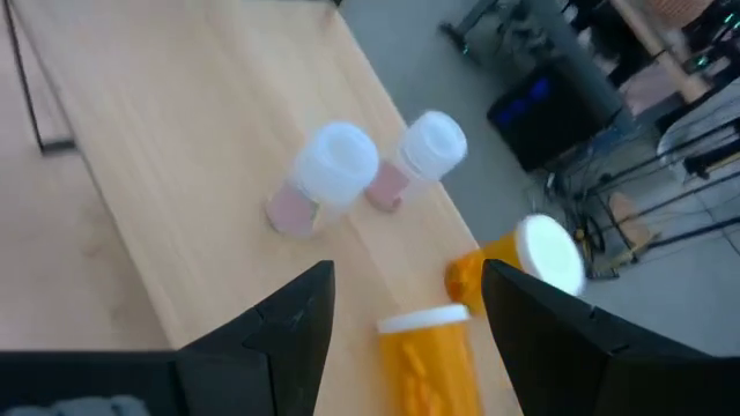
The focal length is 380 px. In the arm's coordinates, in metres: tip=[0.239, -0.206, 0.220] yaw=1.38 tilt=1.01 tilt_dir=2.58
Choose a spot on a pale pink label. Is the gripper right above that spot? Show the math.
Pale pink label: at (386, 188)
Going straight down, the gripper lands at: (301, 333)
Offset right in the picture: about 0.035 m
Offset up in the picture: about 0.081 m
Picture right, in the arm's axes = (cos(yaw), sin(yaw)) = (cos(1.38), sin(1.38)) = (0.190, 0.982)
Picture up, in the arm's axes = (-sin(yaw), cos(yaw)) = (-0.982, 0.190)
Move = offset right * picture right + offset up * picture up = 0.035 * (0.190, 0.982) + 0.081 * (-0.982, 0.190) = (-0.073, 0.050) m
Goal = tip + move = (0.239, -0.206) + (-0.073, 0.050) = (0.166, -0.156) m
Length of the move = sqrt((-0.073)^2 + 0.050^2) = 0.088 m
Lined up (within 0.02 m)? 0.088 >= 0.02, so no
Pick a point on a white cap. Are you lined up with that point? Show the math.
White cap: at (550, 260)
Going straight down, the gripper lands at: (301, 333)
Offset right in the picture: about 0.103 m
Offset up in the picture: about 0.034 m
Picture right, in the arm's axes = (cos(yaw), sin(yaw)) = (cos(1.38), sin(1.38)) = (0.190, 0.982)
Picture up, in the arm's axes = (-sin(yaw), cos(yaw)) = (-0.982, 0.190)
Move = offset right * picture right + offset up * picture up = 0.103 * (0.190, 0.982) + 0.034 * (-0.982, 0.190) = (-0.014, 0.108) m
Goal = tip + move = (0.239, -0.206) + (-0.014, 0.108) = (0.225, -0.098) m
Length of the move = sqrt((-0.014)^2 + 0.108^2) = 0.109 m
Lined up (within 0.02 m)? 0.109 >= 0.02, so no
